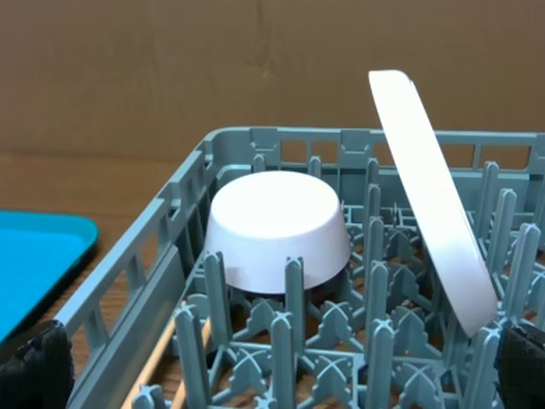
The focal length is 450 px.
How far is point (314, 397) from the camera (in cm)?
27.9
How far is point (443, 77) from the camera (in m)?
0.561
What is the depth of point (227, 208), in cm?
33.9
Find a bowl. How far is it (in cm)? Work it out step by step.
Pixel: (278, 228)
Endpoints: (205, 245), (342, 220)
Size in the image = sqrt((342 - 205)^2 + (245 - 220)^2) = 139 px
True size: about 10.5 cm
Distance from the camera = focal length * true size / size in the image = 450 * 10.5 / 139 = 34.0 cm
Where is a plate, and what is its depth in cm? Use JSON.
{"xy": [435, 204], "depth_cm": 22.2}
